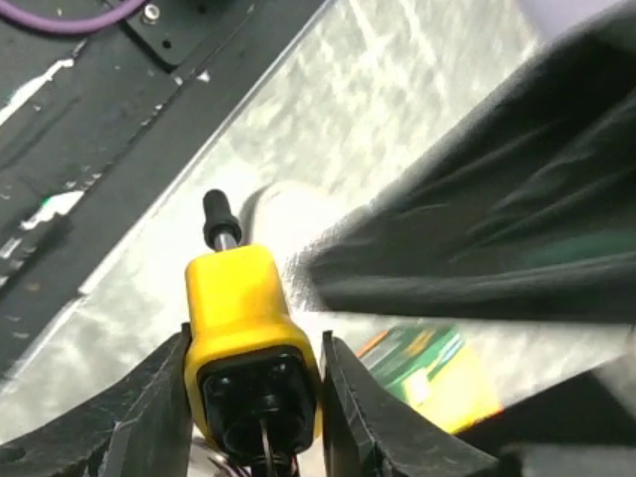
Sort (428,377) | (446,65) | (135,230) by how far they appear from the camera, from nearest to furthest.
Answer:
(135,230), (428,377), (446,65)

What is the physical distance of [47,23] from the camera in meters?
0.352

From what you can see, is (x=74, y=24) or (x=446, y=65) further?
(x=446, y=65)

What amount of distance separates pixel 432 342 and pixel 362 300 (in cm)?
31.8

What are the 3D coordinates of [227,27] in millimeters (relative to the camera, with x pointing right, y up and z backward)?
(-66, 152, -435)

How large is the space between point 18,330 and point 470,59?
0.461 metres

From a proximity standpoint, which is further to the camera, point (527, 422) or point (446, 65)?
point (446, 65)

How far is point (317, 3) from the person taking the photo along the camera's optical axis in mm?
486

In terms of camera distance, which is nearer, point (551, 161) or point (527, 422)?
point (551, 161)

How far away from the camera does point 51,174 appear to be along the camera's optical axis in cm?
34.8

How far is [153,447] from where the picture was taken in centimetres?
9.3

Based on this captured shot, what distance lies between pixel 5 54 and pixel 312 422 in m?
0.316

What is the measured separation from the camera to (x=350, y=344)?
0.455 m

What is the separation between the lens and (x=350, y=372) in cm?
11.5

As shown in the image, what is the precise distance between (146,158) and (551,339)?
1.414 ft

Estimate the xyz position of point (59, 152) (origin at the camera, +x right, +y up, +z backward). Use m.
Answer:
(-0.157, 0.052, -0.352)

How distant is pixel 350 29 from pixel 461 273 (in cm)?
43.2

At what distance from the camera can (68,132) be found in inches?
14.02

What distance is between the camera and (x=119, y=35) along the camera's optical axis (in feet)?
1.258

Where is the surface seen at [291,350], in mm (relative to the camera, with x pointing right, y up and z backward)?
(-6, -24, -123)

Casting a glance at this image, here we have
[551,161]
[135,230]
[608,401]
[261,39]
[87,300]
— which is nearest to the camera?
[551,161]

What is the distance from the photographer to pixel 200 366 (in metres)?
0.123

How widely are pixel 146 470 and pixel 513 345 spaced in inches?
20.62
